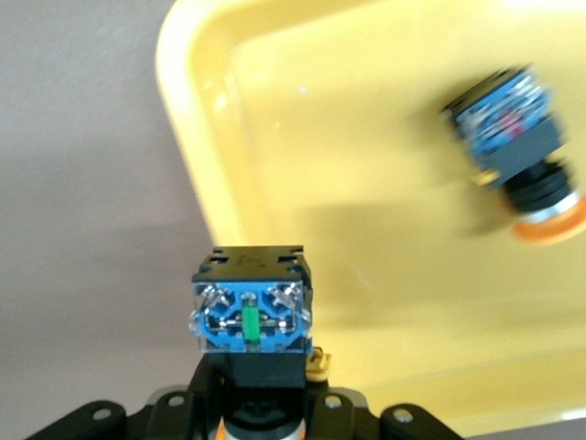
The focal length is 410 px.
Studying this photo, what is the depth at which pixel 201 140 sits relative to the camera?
0.182 metres

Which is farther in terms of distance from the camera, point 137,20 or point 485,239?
point 485,239

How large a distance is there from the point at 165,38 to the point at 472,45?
0.141 meters

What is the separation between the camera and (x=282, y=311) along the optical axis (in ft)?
0.402

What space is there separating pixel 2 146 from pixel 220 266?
0.170 meters

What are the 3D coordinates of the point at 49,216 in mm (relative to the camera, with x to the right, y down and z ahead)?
(-139, -2, 231)

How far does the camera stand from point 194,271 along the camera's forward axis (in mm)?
239

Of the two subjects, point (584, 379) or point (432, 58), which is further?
point (584, 379)

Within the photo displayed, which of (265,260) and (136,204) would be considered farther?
(136,204)

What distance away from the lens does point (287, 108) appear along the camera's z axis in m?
0.205

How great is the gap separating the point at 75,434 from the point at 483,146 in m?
0.184

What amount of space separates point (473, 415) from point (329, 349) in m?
0.093

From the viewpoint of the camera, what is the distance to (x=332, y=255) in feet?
0.758

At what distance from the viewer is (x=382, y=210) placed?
221mm

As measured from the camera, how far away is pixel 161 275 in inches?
9.48

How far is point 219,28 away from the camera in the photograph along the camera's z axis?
0.578 feet

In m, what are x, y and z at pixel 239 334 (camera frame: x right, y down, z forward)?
(-0.017, 0.035, 0.124)

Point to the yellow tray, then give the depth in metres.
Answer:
[375, 273], 0.235 metres

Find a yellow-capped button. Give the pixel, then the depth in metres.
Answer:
[252, 321], 0.122 metres
